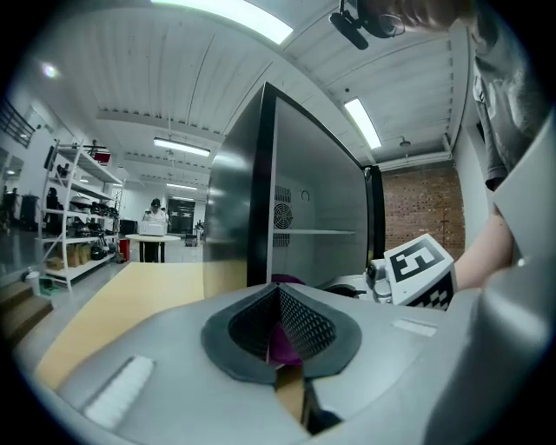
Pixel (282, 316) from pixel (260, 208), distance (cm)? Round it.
10 centimeters
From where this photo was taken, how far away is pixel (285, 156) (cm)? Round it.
31 centimeters
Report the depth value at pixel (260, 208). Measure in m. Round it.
0.12 meters
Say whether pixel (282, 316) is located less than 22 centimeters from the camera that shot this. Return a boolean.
True
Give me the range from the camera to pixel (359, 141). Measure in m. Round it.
2.09 meters
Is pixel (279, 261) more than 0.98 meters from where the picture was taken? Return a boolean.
False
